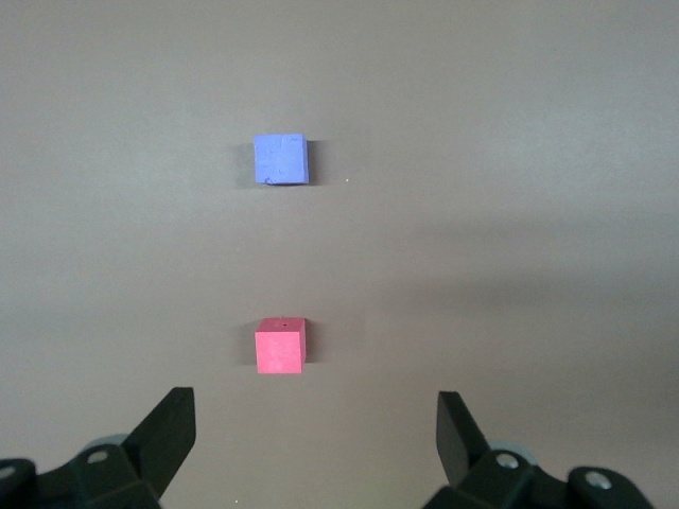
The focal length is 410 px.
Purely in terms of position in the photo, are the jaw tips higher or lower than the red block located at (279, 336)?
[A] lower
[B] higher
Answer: [A]
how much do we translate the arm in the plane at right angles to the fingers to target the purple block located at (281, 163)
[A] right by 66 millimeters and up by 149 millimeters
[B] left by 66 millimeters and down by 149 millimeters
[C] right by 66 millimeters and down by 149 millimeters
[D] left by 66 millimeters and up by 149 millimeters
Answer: [D]
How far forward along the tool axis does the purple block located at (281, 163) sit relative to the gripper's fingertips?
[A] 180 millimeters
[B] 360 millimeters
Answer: [B]
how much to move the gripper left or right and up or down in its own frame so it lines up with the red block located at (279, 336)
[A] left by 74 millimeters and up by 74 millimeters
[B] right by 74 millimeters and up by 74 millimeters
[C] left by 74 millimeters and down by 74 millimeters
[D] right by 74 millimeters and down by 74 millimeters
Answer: [C]
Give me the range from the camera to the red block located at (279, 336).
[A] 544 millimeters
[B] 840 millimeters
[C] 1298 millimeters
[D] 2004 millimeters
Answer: [A]
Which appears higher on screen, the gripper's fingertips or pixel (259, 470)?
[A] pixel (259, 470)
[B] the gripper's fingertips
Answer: [B]
